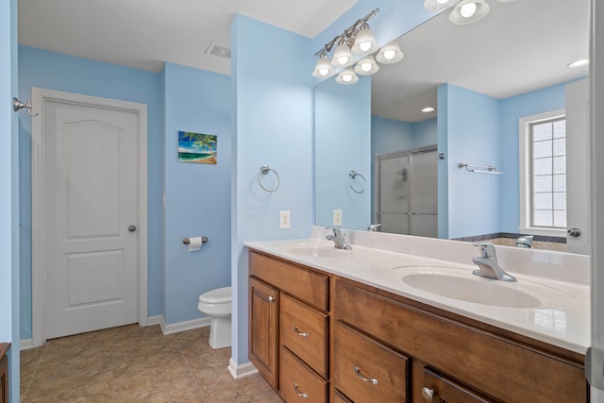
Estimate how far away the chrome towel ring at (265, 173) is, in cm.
210.2
